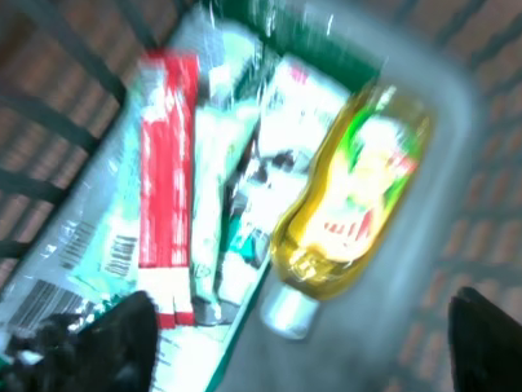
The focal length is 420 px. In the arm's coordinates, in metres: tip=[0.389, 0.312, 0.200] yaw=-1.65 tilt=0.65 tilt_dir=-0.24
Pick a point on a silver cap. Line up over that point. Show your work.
Silver cap: pixel (287, 307)
Going straight down, the gripper lands at: (271, 267)
Offset right in the picture ~ 0.011 m
Offset up in the picture ~ -0.023 m
Picture right, in the arm's axes = (cos(yaw), sin(yaw)) = (cos(-1.65), sin(-1.65)) = (-0.079, -0.997)
Picture up, in the arm's axes = (-sin(yaw), cos(yaw)) = (0.997, -0.079)
Move = offset right * picture right + offset up * picture up = 0.011 * (-0.079, -0.997) + (-0.023) * (0.997, -0.079) = (-0.024, -0.009) m
Target = tip + move = (0.389, 0.312) + (-0.024, -0.009) = (0.365, 0.303) m
Distance to move = sqrt((-0.024)**2 + (-0.009)**2) = 0.026 m
Already lined up (within 0.02 m)? 0.026 >= 0.02, so no
